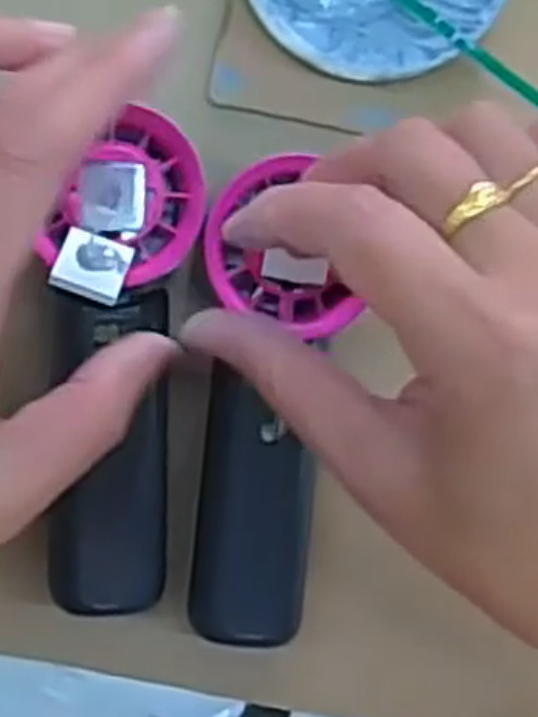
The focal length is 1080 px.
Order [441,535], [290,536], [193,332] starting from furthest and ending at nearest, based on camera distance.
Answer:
[290,536], [193,332], [441,535]

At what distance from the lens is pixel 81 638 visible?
0.38m

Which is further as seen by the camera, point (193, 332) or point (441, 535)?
point (193, 332)

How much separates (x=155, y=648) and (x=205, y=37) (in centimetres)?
21.5

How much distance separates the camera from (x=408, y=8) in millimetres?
382

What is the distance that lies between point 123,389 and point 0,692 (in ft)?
0.45

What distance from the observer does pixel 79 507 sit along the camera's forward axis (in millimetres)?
346

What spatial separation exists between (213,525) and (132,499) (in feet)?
0.09

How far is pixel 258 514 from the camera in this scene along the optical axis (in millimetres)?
352

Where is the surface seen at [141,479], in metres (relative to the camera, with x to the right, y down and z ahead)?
(-0.041, 0.038, 0.348)

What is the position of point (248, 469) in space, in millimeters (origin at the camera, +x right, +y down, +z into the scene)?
(-7, 35, 352)

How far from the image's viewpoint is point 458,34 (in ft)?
1.24

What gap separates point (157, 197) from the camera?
32.8 centimetres

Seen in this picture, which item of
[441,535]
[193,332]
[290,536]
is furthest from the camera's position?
[290,536]

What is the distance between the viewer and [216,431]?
356mm

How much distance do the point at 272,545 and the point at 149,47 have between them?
17.0 centimetres

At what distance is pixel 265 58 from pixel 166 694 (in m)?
0.23

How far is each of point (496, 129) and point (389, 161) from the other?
0.097ft

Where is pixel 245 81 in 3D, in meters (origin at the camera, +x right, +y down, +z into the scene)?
(-0.008, -0.100, 0.380)

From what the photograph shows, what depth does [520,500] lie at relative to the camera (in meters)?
0.25

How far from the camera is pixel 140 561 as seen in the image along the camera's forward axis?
0.35 metres
